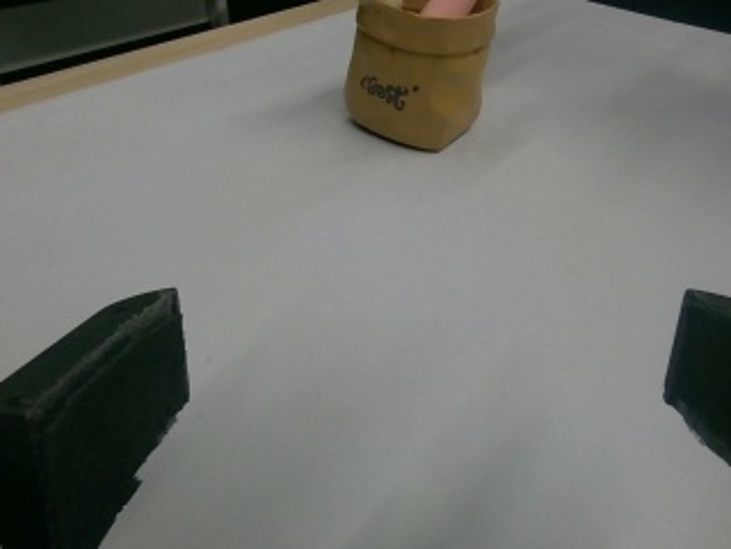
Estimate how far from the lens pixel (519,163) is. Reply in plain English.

It's about 297 mm away.

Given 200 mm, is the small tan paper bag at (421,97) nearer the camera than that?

nope

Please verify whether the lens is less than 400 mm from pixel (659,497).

yep

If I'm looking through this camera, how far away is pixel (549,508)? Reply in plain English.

Its depth is about 149 mm.

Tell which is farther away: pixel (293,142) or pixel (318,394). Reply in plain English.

Pixel (293,142).

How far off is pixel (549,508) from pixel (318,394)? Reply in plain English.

Just about 83 mm.

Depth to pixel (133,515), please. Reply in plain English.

Depth: 145 mm.

